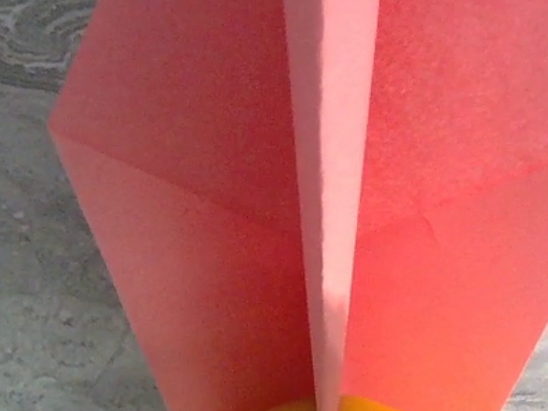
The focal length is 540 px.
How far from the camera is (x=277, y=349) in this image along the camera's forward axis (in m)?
0.087

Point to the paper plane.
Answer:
(348, 166)

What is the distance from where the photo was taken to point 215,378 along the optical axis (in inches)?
3.52

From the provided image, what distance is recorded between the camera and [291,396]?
89mm

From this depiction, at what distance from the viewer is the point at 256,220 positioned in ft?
0.278

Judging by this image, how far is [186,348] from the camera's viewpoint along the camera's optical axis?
0.088m

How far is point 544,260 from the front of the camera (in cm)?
8.7

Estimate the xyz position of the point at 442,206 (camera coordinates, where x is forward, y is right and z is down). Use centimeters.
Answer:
(8.4, 2.6, 0.0)

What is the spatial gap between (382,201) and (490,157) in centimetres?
1.8

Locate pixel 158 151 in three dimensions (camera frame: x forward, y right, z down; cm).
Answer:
(8.1, -1.7, -0.8)

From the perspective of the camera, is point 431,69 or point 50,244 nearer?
point 431,69

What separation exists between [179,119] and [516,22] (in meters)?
0.052

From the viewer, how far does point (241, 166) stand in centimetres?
8.3

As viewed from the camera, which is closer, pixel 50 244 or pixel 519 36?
pixel 519 36

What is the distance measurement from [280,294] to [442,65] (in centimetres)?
4.3

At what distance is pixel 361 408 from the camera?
0.081 metres
